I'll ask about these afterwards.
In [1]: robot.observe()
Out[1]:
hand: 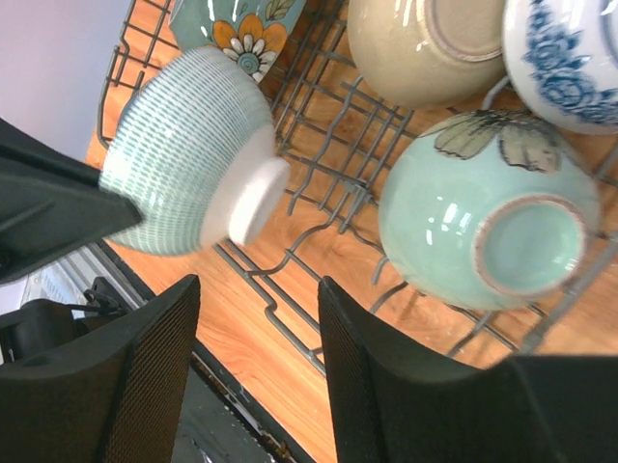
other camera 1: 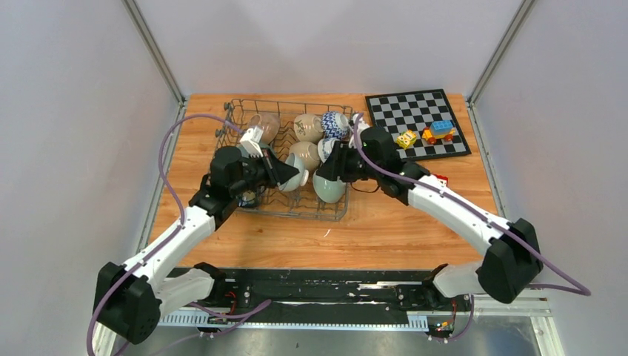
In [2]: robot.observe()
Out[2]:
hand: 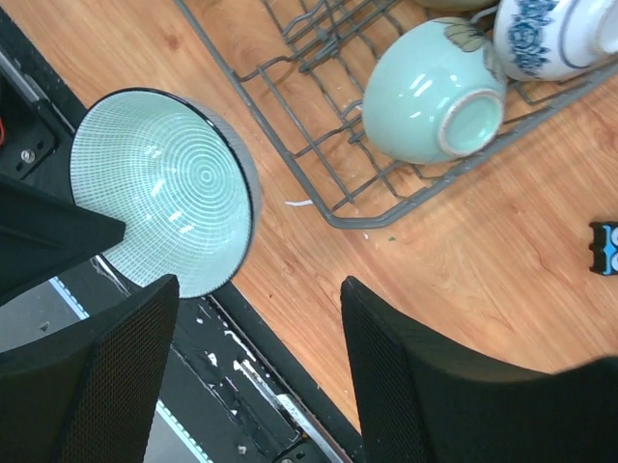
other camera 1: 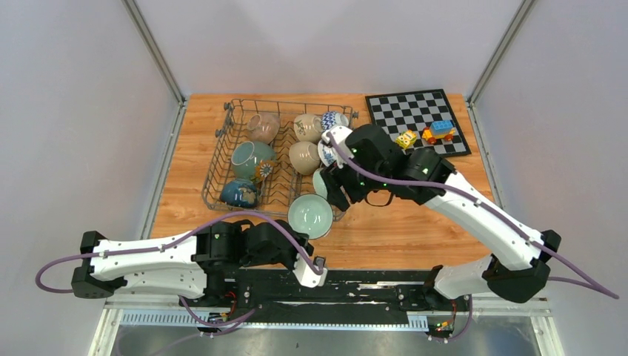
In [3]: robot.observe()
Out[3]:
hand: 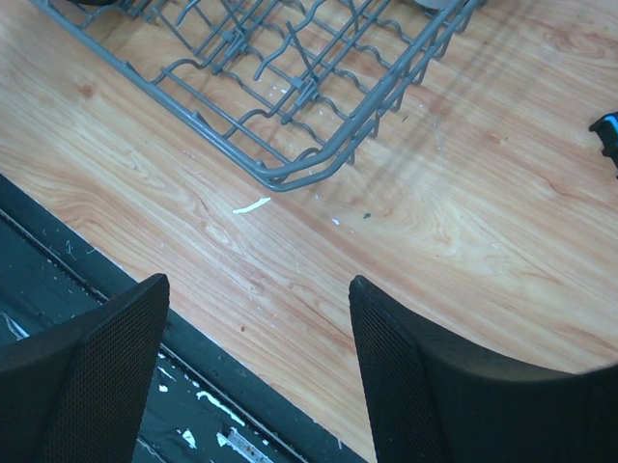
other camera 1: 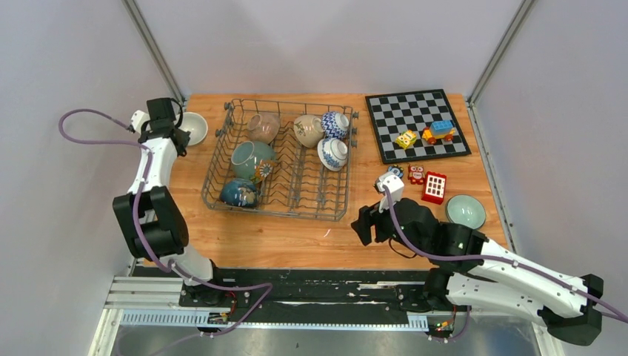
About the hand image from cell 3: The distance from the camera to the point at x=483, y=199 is 33.2 cm.
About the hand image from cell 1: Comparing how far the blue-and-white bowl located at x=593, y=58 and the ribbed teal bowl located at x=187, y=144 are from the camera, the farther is the blue-and-white bowl.
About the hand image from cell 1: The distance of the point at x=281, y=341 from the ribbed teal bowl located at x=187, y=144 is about 27.0 cm.
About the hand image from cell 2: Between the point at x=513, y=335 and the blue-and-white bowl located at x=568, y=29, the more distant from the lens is the point at x=513, y=335.
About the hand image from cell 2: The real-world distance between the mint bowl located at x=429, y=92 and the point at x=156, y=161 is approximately 19.7 cm.
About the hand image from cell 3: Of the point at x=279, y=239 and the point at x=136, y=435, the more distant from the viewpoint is the point at x=279, y=239.
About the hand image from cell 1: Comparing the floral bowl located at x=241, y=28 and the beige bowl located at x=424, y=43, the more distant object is the floral bowl.
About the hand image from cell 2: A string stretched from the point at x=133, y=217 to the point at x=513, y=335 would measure 37.0 cm.
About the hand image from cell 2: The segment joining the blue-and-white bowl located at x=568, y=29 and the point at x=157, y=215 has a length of 31.1 cm.
